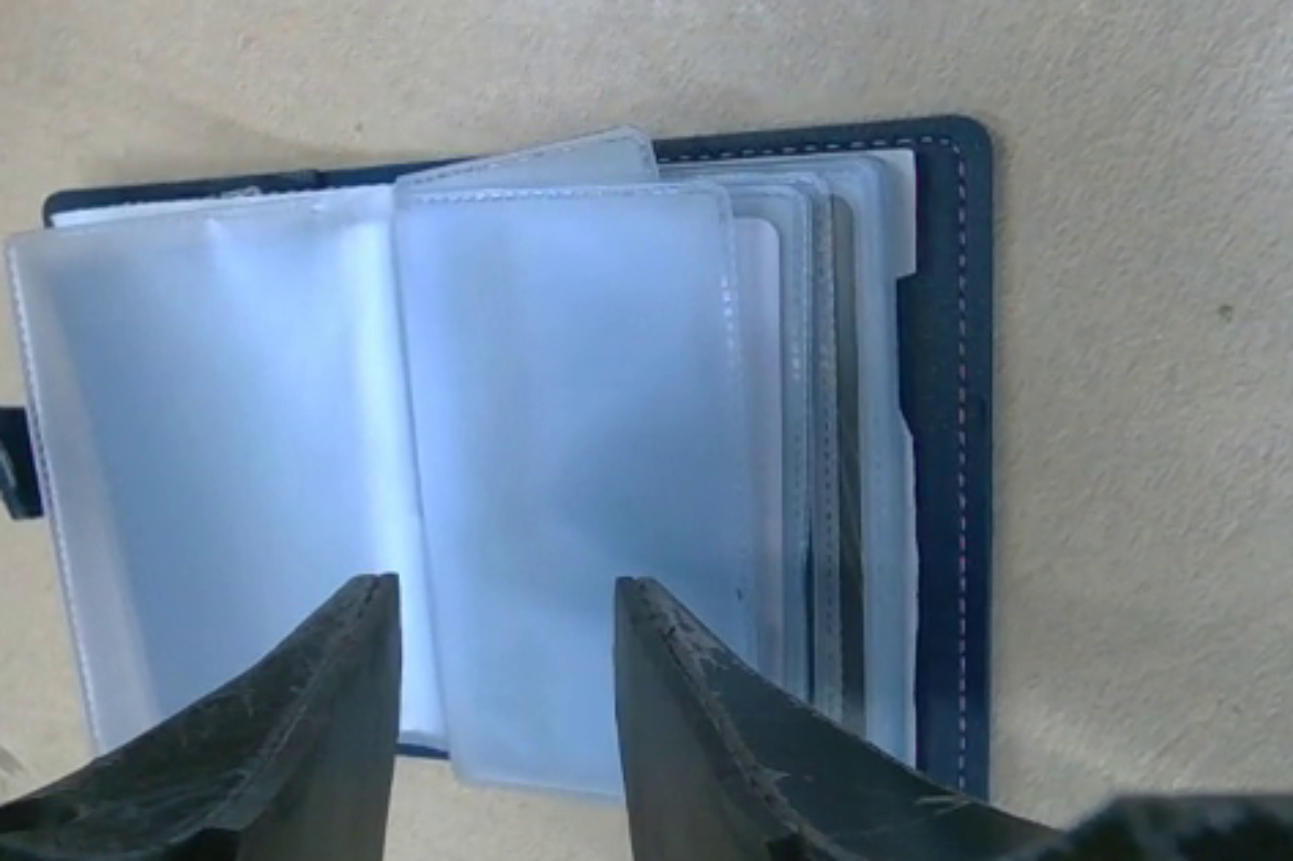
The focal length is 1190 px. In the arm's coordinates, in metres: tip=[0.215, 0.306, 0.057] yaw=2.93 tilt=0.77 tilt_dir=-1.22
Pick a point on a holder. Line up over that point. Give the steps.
Holder: pixel (958, 444)
Where the gripper would land: (596, 552)
Gap right in the picture ≈ 0.047 m
Gap up in the picture ≈ 0.018 m
Picture right, in the arm's axes = (cos(yaw), sin(yaw)) = (cos(2.93), sin(2.93)) = (-0.978, 0.210)
Picture up, in the arm's axes = (-sin(yaw), cos(yaw)) = (-0.210, -0.978)
Move = gap right · picture right + gap up · picture up = 0.047 · (-0.978, 0.210) + 0.018 · (-0.210, -0.978) = (-0.050, -0.008) m
Goal = tip + move = (0.215, 0.306) + (-0.050, -0.008) = (0.165, 0.298) m
Distance to move = √((-0.050)² + (-0.008)²) = 0.051 m
Lined up to begin with (within 0.02 m)? 0.051 ≥ 0.02, so no
